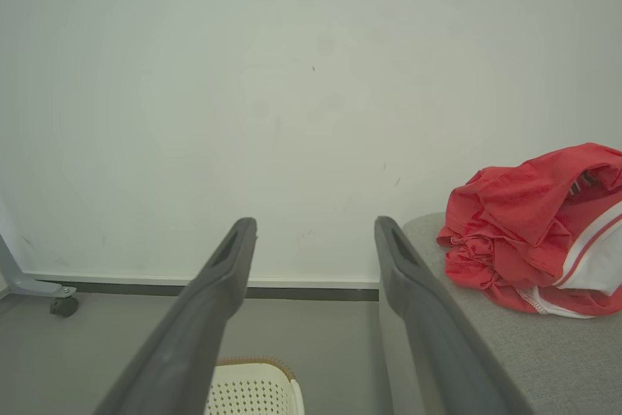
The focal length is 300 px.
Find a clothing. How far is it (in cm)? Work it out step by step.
Location: (545, 231)
Endpoints: (532, 312), (553, 151)
Apparent span = √((553 − 532)² + (312 − 151)²) = 162 px
Real span ≈ 16.3 cm
Depth = focal length × real span ÷ apparent span = 300 × 16.3 ÷ 162 = 30.2 cm
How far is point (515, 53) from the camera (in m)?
0.550
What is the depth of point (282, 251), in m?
0.778
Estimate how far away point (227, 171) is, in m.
0.701
